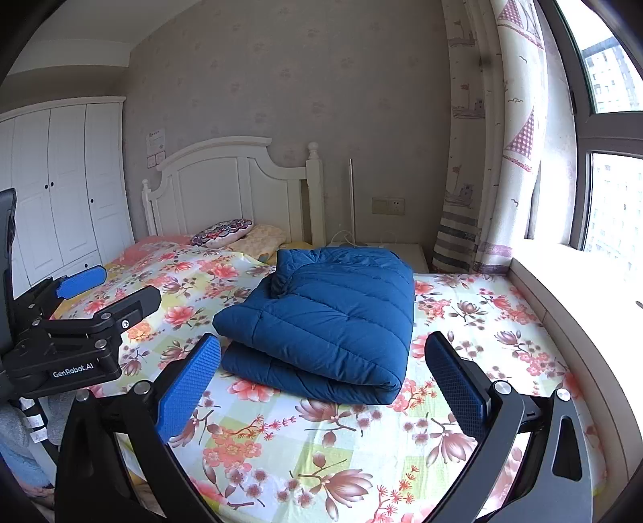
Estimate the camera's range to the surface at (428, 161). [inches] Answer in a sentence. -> The z-distance from the camera to the surface at (428, 161) is 44.1 in.
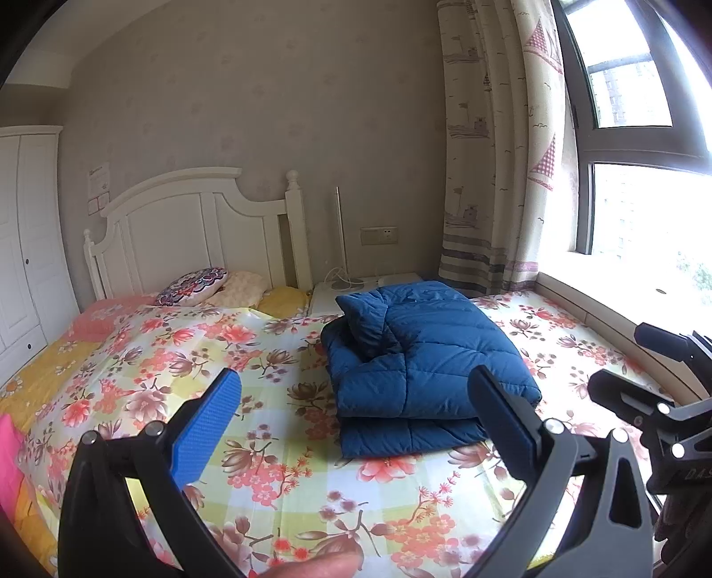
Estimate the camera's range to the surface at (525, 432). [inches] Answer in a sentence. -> The z-distance from the camera to the surface at (525, 432) is 2.5 in.
